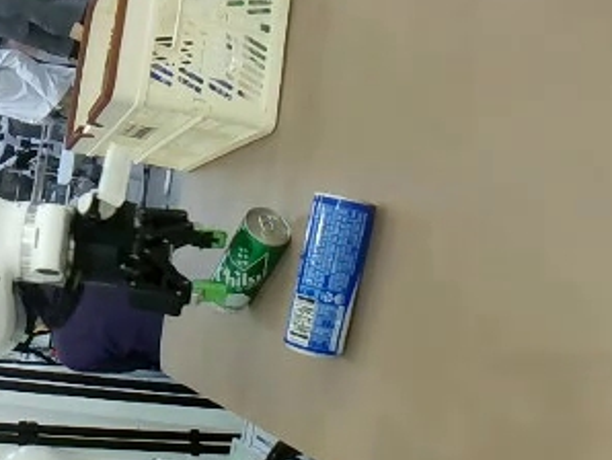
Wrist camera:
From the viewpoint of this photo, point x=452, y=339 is 49.5 cm away.
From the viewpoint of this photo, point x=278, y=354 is 75.5 cm away.
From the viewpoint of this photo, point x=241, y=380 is 83.7 cm away.
